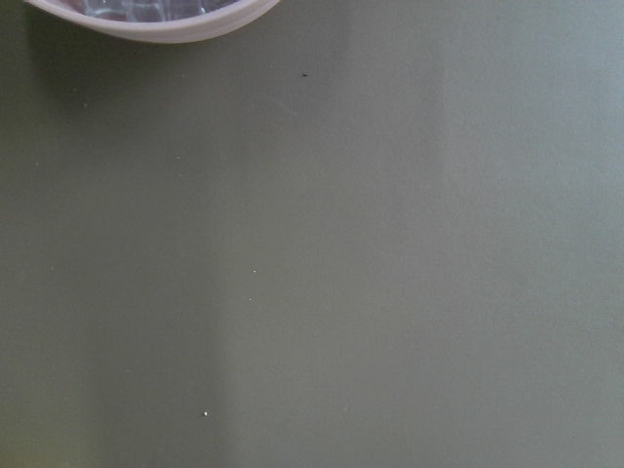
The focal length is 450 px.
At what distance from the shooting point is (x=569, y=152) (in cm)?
31.1

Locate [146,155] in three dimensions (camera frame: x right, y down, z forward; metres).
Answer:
(-0.109, -0.051, 0.296)

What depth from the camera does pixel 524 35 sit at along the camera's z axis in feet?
0.99

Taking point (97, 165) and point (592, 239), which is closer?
point (97, 165)

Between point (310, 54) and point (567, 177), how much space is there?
0.642 ft

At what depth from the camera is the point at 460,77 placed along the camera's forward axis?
0.30 metres

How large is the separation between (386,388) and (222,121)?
21.4 centimetres

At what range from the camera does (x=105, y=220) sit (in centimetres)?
29.8

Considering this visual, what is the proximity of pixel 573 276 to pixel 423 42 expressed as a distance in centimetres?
19.3

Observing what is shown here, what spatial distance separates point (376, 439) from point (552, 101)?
0.26 metres

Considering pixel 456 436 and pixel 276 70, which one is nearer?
pixel 276 70

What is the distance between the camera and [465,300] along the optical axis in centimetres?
31.4

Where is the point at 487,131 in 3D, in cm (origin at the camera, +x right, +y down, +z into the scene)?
(11.8, -6.9, 30.7)

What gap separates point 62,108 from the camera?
0.955 feet

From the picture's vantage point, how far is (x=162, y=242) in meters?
0.30

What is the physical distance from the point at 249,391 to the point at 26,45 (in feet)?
0.88

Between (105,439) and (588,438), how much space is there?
13.49 inches

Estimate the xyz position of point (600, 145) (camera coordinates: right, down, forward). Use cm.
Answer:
(19.9, -6.0, 31.1)

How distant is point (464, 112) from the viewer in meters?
0.30

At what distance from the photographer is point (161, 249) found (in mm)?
301
